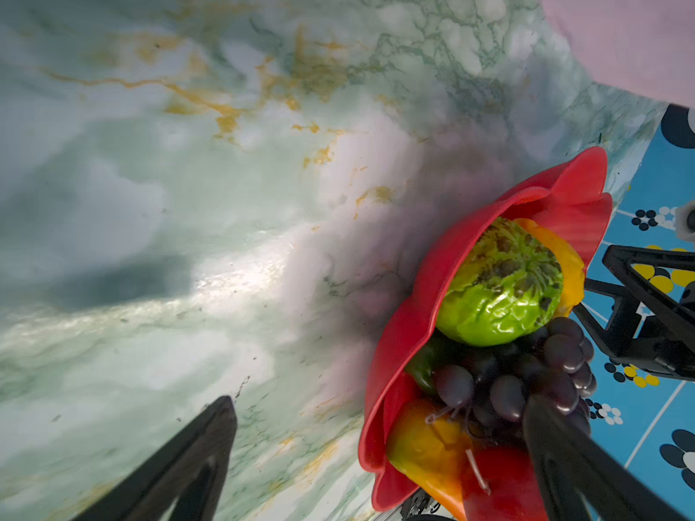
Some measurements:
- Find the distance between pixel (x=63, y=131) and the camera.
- around 8.0 cm
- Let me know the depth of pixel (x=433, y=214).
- around 17.3 cm
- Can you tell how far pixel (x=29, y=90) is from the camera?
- around 7.4 cm
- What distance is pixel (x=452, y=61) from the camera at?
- around 13.0 cm
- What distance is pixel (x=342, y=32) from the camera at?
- around 10.1 cm
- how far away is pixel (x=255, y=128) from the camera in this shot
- around 10.1 cm
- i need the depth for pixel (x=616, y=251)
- around 19.2 cm
